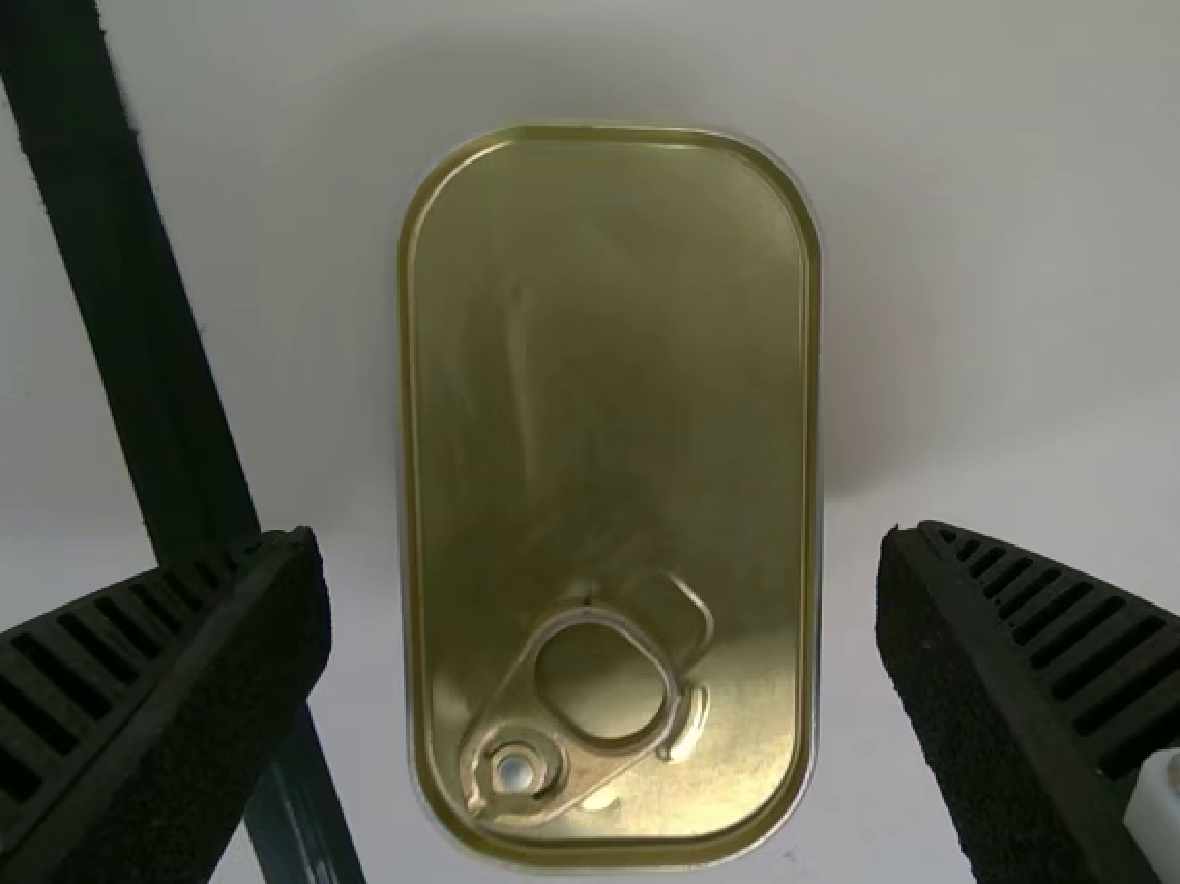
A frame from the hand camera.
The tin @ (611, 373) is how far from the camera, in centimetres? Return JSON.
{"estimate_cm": 10.8}
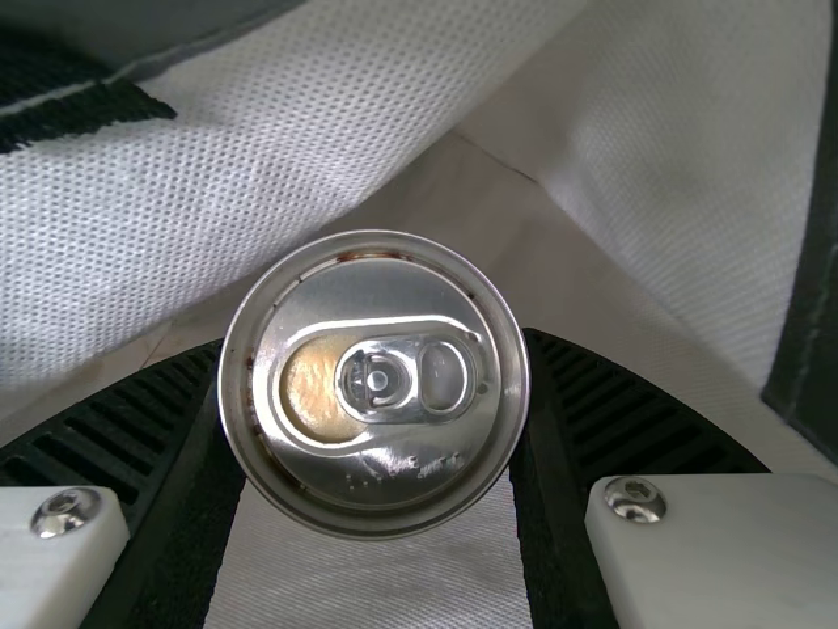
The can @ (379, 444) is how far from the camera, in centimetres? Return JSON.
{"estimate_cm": 9.0}
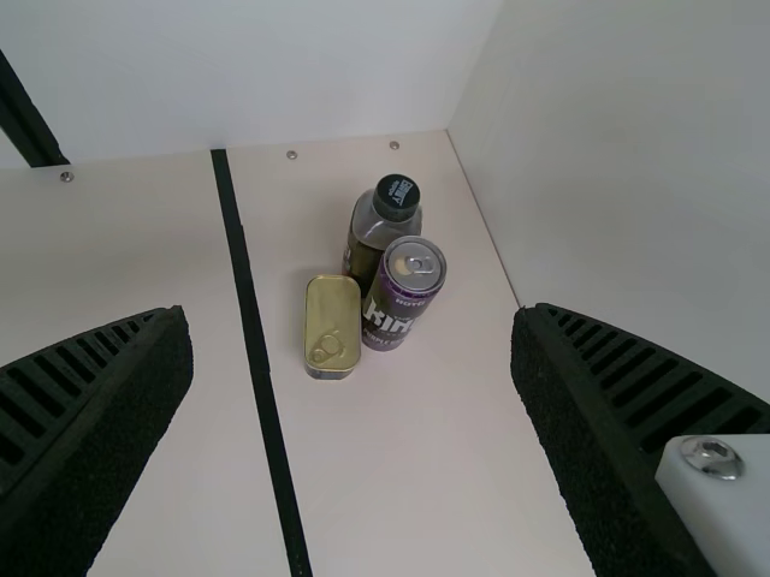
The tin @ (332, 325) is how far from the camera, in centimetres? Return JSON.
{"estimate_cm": 47.1}
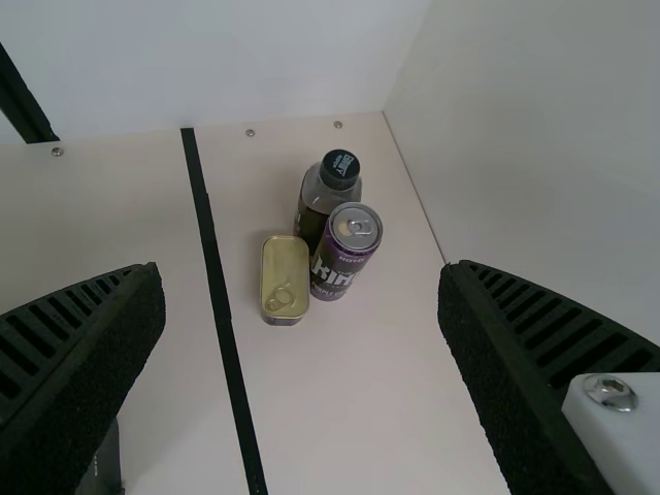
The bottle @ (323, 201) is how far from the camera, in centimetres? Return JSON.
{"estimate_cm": 43.0}
